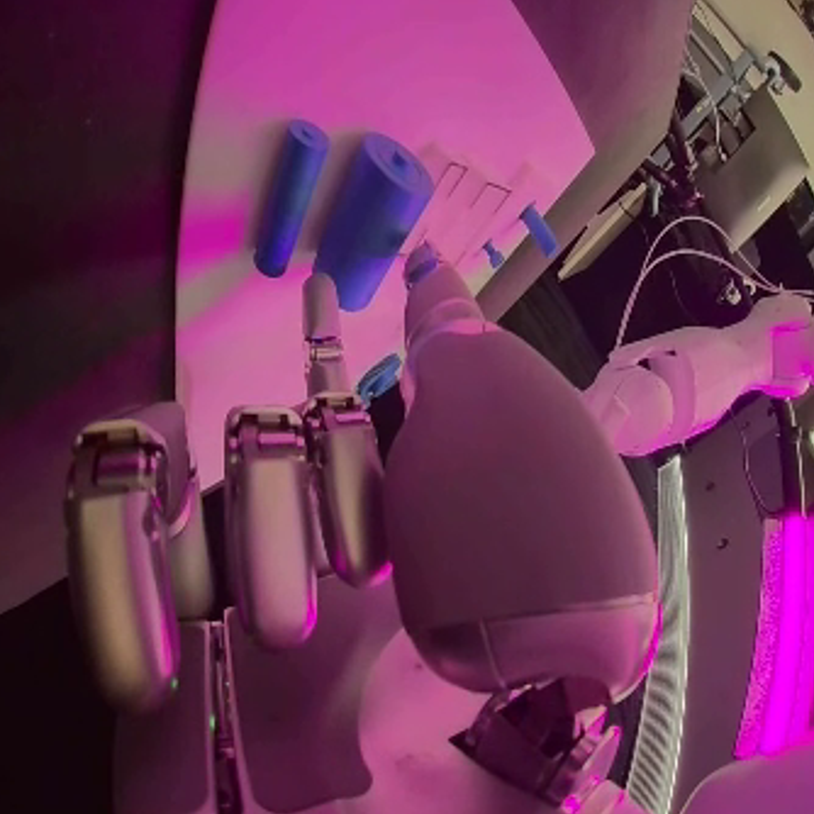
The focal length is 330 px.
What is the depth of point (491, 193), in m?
0.176
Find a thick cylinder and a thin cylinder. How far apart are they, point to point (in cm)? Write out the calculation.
Thick cylinder: pixel (369, 218), depth ≈ 11.8 cm
Thin cylinder: pixel (291, 193), depth ≈ 9.9 cm
Difference in the image plane ≈ 2.5 cm
Depth difference = 11.8 - 9.9 = 1.9 cm
Total distance = sqrt(difference in the image plane^2 + depth difference^2) = sqrt(2.5^2 + 1.9^2) = 3.1 cm
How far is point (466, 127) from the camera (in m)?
0.149
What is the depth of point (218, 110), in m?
0.075
